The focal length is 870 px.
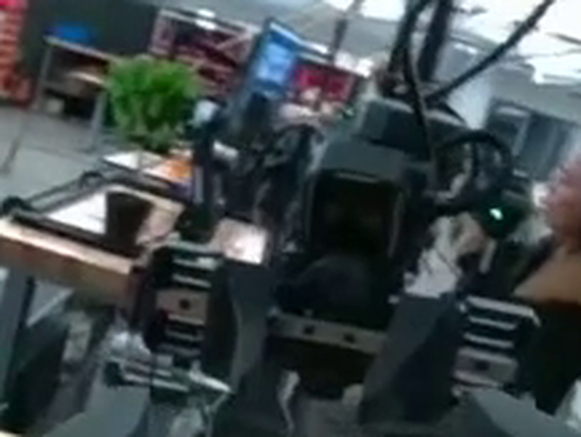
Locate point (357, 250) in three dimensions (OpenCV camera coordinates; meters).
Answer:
(0.034, 0.017, 0.449)

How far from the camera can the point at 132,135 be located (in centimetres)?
202.3

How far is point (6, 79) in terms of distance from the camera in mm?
5380

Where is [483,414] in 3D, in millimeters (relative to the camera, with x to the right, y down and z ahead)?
(22, 23, 100)

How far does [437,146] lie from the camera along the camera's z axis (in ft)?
1.549

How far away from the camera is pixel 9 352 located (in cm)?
182.9

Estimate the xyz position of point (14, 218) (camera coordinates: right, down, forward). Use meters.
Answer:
(-0.608, 0.001, 1.880)

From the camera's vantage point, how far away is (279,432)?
2.326 feet

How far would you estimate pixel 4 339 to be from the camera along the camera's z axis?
5.983 ft

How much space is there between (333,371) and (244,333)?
48 mm

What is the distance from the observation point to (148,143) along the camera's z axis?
2.030 m

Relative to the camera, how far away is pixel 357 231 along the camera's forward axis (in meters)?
0.447

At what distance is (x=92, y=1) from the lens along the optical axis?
17.471 ft
